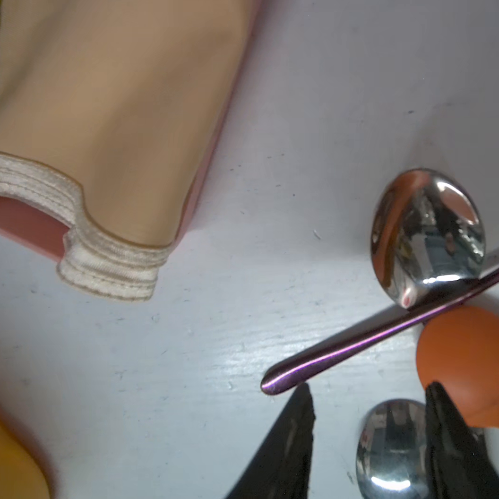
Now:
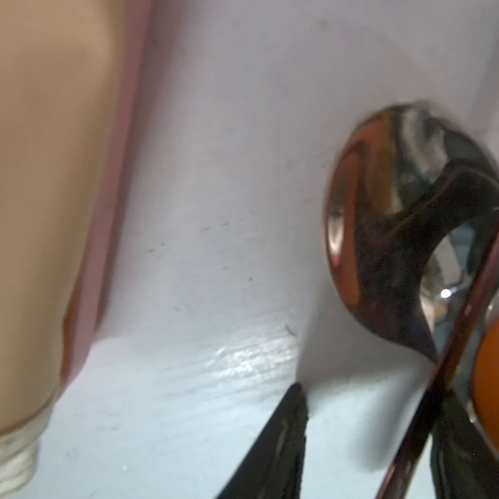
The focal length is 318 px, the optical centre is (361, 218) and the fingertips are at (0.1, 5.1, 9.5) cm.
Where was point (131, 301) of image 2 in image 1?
[213, 204]
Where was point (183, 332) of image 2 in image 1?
[244, 231]
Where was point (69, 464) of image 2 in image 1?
[152, 325]
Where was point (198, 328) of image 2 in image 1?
[254, 229]
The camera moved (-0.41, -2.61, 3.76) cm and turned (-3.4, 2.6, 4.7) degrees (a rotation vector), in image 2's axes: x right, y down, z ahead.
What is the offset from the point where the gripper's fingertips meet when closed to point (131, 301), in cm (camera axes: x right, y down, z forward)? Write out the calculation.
Match in image 1: (213, 204)
Lens distortion: small
Without the rotation = (213, 204) rotated by (3.4, -2.6, -4.7) degrees = (193, 198)
Disparity in y = 198 - 301 = -103 px
Pixels from centre = 198 - 218 = -20 px
Depth = (focal length * move down - pixels from centre * move ahead) / disparity = (318 * (-2.61) - (-20) * 3.76) / (-103) = (-829.98 - (-75.2)) / (-103) = -754.78 / (-103) = 7.3 cm
Right of the camera = (x - centre x) * depth / focal length = (131 - 361) * 7.3 / 318 = -5.3 cm
Down from the camera = (y - centre y) * depth / focal length = (301 - 218) * 7.3 / 318 = 1.9 cm
From the fingertips = (right, down, depth) - fingertips = (-5.3, 1.9, 7.3) - (0.1, 5.1, 9.5) = (-5.4, -3.2, -2.2) cm
Between the fingers? no
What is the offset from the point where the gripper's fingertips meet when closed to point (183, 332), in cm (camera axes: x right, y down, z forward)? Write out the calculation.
Match in image 1: (244, 231)
Lens distortion: small
Without the rotation = (244, 231) rotated by (3.4, -2.6, -4.7) degrees = (228, 223)
Disparity in y = 223 - 332 = -109 px
Pixels from centre = 223 - 218 = 5 px
Depth = (focal length * move down - pixels from centre * move ahead) / disparity = (318 * (-2.61) - 5 * 3.76) / (-109) = (-829.98 - 18.8) / (-109) = -848.78 / (-109) = 7.8 cm
Right of the camera: about -4.4 cm
Down from the camera: about 2.6 cm
From the fingertips = (right, down, depth) - fingertips = (-4.4, 2.6, 7.8) - (0.1, 5.1, 9.5) = (-4.5, -2.5, -1.7) cm
Between the fingers? no
